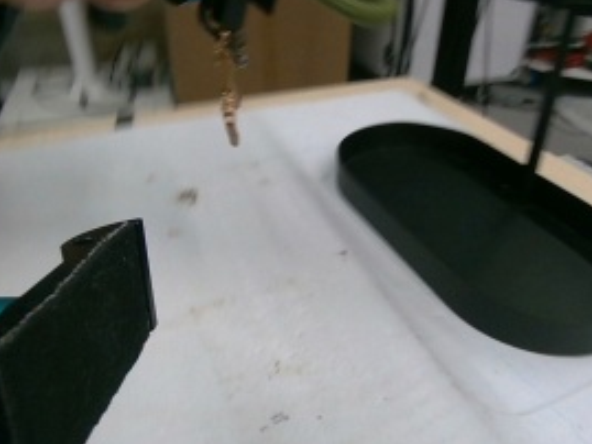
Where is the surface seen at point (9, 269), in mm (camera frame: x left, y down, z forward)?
(206, 34, 359)

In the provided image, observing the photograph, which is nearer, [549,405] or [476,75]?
[549,405]

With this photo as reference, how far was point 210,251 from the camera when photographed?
1.228 ft

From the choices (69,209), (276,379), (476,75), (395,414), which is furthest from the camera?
(476,75)

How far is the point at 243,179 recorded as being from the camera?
46.6 cm

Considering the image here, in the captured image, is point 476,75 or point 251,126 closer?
point 251,126

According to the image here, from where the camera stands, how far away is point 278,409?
10.24 inches

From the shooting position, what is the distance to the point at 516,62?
2481 millimetres

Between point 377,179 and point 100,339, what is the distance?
0.403m

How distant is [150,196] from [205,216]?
6.3 cm

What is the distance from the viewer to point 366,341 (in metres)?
0.297

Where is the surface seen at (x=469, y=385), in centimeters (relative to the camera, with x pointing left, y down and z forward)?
(-10.0, 9.4, 26.9)

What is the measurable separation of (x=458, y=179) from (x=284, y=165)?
173 millimetres

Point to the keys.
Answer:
[229, 75]

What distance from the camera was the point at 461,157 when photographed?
0.485 meters

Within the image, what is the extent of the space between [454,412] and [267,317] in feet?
0.418

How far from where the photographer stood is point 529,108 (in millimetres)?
2350

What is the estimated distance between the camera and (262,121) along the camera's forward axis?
579mm

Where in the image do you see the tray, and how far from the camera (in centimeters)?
(476, 227), 39.4 centimeters
